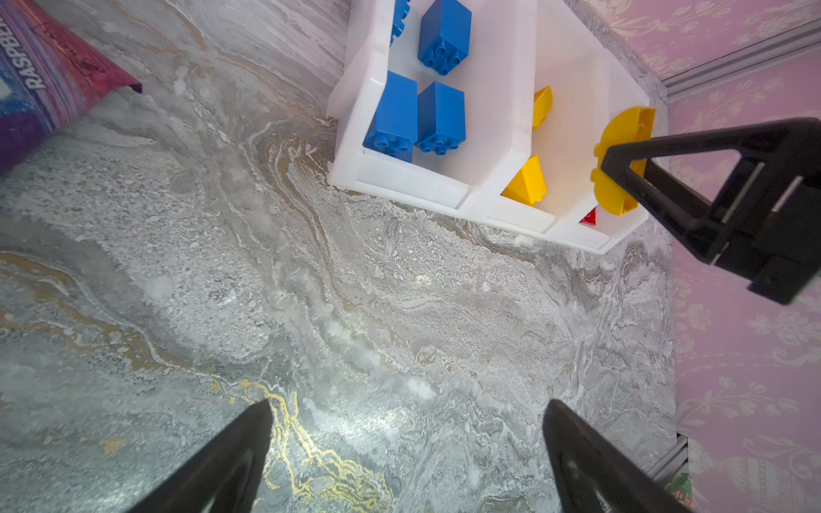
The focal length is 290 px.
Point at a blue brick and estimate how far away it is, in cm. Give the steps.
Pixel: (446, 20)
Endpoints: (420, 34), (469, 39)
Span in pixels = √((469 − 420)² + (39 − 34)²) = 49 px
Physical span ≈ 4.2 cm
Distance from the camera = focal length × physical span ÷ span in pixels = 290 × 4.2 ÷ 49 = 24.9 cm
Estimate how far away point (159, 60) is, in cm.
16.0
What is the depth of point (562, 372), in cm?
36.9
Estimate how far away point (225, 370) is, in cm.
17.2
